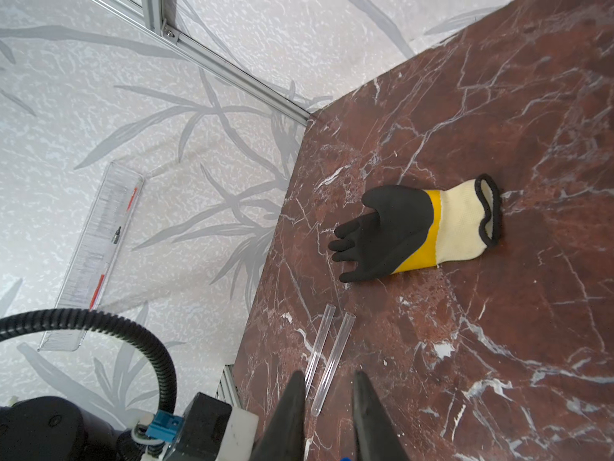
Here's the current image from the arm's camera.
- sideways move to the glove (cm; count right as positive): 11
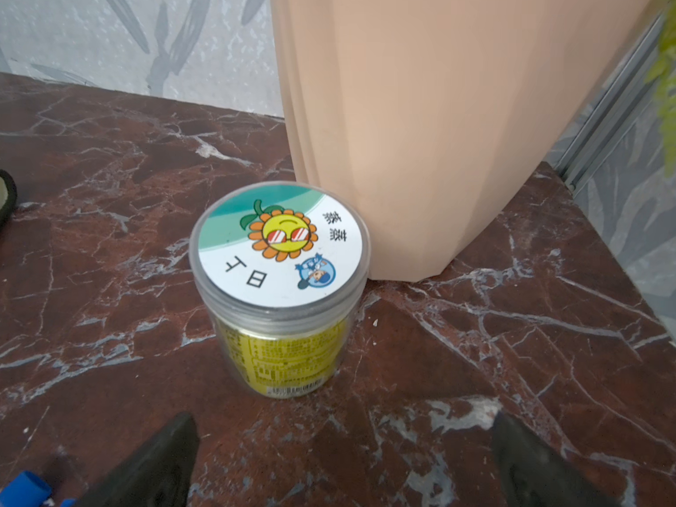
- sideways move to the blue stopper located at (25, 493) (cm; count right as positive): -14
